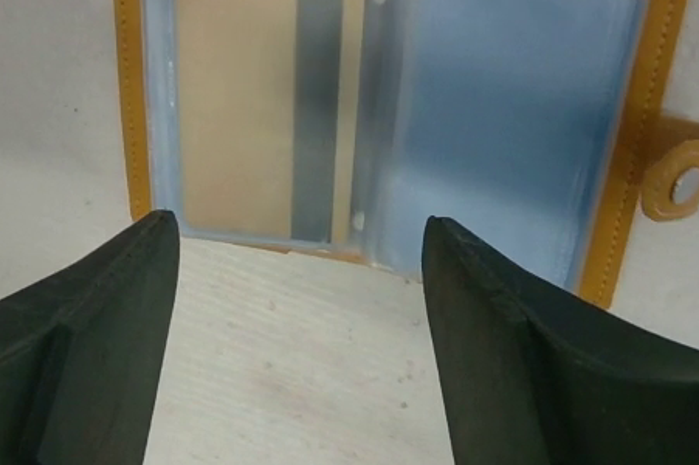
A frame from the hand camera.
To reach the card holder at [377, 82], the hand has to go right.
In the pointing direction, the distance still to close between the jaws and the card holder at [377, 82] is 0.059 m.
